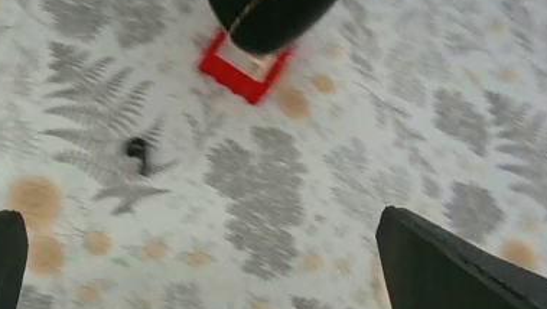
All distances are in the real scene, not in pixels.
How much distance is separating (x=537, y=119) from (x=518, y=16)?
12.0cm

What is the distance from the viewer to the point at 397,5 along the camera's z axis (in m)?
0.65

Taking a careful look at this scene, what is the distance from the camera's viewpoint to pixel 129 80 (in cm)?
51.4

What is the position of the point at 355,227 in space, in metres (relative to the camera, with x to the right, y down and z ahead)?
(0.068, 0.062, 0.544)

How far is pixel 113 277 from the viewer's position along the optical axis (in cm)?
45.7

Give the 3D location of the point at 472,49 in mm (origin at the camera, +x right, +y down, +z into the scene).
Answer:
(201, -107, 660)

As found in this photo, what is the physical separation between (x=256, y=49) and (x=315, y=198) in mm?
326

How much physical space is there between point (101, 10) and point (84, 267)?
0.728 feet

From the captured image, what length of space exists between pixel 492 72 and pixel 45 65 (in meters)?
0.44

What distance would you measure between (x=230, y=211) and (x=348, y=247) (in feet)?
0.35

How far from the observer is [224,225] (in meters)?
0.50

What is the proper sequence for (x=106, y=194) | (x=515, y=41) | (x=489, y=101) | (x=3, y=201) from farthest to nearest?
1. (x=515, y=41)
2. (x=489, y=101)
3. (x=106, y=194)
4. (x=3, y=201)

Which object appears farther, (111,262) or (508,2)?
(508,2)

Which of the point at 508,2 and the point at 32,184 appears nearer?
the point at 32,184

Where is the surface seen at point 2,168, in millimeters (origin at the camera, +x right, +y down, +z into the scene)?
(-206, 11, 453)

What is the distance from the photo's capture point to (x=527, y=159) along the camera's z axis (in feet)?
2.09

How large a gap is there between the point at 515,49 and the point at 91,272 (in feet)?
1.61

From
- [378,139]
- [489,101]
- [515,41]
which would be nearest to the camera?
[378,139]

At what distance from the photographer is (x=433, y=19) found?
25.83 inches

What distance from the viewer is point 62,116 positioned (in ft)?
1.59

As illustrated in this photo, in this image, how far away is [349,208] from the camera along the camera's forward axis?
54.8cm

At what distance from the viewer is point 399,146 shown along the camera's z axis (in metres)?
0.59
